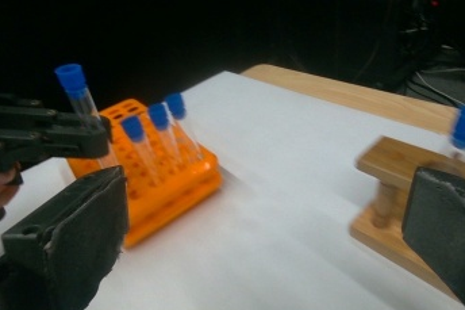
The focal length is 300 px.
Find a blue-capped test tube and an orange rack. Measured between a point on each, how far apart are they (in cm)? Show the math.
Blue-capped test tube: pixel (175, 99), depth ≈ 26.0 cm
Orange rack: pixel (158, 202), depth ≈ 26.9 cm
Offset in the image plane ≈ 9.4 cm
Depth offset = 26.9 - 26.0 = 0.9 cm
Total distance = sqrt(offset in the image plane^2 + depth offset^2) = sqrt(9.4^2 + 0.9^2) = 9.4 cm
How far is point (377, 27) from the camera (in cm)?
130.3
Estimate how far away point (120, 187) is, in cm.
8.1
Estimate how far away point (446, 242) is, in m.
0.072
